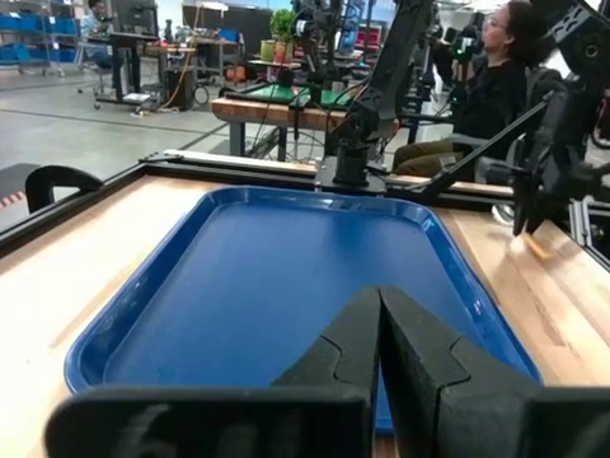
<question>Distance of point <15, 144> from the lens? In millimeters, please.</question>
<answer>3582 millimeters</answer>
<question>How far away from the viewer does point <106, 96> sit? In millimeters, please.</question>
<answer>5172 millimeters</answer>
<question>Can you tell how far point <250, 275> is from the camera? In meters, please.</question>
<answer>0.454 meters</answer>
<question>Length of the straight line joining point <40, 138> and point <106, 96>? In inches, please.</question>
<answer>63.5 inches</answer>
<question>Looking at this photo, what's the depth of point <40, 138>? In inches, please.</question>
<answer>148.8 inches</answer>
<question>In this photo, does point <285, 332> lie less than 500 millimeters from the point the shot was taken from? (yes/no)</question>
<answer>Yes</answer>
